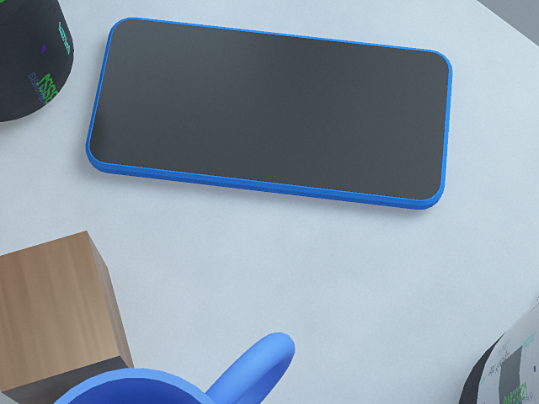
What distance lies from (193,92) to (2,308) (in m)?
0.13

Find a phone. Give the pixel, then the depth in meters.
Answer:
(273, 113), 0.414 meters

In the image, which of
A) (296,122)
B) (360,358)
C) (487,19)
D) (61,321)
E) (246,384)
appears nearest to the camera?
(246,384)

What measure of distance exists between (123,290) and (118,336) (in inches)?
1.70

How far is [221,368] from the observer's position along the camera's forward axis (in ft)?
1.26

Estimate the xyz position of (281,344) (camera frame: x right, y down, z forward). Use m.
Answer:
(0.004, 0.047, 0.321)

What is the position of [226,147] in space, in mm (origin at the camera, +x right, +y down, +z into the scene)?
(-18, -23, 409)

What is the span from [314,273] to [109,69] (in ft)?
0.41

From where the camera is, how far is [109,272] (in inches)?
15.69

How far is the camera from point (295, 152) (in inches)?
16.06

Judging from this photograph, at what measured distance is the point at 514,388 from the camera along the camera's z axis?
0.29 m

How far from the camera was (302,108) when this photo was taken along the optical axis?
0.41 meters

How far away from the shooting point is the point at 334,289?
396 millimetres

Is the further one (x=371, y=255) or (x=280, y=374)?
(x=371, y=255)

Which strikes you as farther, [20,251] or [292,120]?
[292,120]

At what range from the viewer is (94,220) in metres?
0.41

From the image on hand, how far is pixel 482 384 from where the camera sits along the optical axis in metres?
0.34

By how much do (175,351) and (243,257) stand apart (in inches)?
1.86
